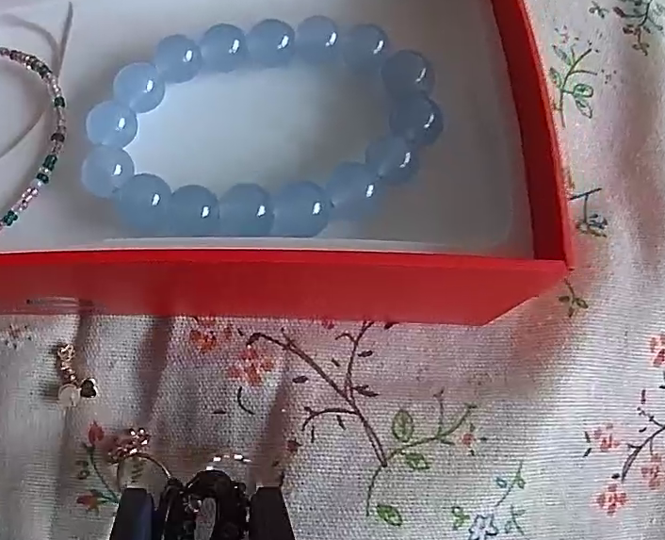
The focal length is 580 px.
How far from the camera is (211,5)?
14.0 cm

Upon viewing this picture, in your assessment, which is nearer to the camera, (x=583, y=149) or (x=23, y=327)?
(x=23, y=327)

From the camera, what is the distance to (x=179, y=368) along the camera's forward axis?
0.148 metres

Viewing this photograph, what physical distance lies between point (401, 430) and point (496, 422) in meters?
0.026

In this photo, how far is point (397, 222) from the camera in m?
0.120

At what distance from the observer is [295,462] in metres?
0.138

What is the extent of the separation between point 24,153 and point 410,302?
101 millimetres

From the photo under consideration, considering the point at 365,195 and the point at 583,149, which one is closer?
the point at 365,195

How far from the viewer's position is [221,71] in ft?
0.452

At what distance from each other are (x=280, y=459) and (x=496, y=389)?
6.0 cm

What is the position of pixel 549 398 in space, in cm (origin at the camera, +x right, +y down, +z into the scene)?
(6.1, 3.2, 15.0)

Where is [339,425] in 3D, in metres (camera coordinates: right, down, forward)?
(0.002, 0.038, 0.142)

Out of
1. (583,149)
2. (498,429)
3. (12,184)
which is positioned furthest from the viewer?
(583,149)

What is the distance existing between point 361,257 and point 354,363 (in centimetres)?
5.2

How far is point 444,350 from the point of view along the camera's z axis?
153 millimetres

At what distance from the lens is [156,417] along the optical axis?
0.146 metres

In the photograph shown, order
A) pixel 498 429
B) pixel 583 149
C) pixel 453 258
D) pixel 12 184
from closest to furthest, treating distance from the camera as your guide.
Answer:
pixel 453 258
pixel 12 184
pixel 498 429
pixel 583 149

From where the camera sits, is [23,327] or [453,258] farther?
[23,327]

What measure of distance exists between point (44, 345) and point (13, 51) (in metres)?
0.085

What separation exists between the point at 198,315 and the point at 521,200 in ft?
0.280

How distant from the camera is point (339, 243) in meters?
0.117

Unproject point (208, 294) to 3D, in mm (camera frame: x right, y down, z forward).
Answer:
(-28, 5, 128)

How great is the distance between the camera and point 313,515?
13.4 centimetres
